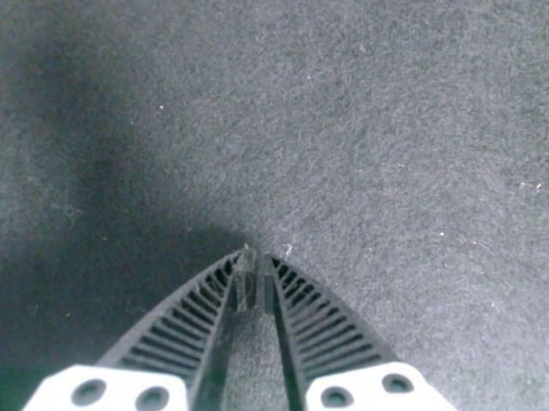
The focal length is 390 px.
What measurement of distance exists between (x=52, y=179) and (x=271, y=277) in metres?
0.091

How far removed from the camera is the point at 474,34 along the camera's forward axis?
14.8cm

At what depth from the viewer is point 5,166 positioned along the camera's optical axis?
143 millimetres

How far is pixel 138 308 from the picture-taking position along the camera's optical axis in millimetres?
137

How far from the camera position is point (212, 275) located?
0.113 m

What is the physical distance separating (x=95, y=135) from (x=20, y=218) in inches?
1.59

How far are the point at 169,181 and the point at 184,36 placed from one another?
2.21 inches

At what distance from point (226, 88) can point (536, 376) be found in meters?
0.151

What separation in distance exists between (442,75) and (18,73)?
0.526 feet

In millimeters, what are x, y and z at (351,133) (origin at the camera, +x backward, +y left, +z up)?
(-144, -25, 27)

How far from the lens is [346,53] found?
14.7 cm

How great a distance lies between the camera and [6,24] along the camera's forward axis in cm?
14.9

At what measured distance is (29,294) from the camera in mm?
138

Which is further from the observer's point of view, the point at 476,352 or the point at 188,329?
the point at 476,352

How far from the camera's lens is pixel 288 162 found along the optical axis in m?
0.142

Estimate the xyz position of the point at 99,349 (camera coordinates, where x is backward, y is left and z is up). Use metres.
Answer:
(-0.136, 0.065, -0.050)

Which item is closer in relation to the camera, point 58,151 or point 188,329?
point 188,329

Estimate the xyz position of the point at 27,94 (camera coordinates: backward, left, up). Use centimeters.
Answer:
(-14.6, 9.7, 4.2)

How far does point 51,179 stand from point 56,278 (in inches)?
1.43

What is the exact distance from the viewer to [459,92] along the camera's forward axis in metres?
0.145
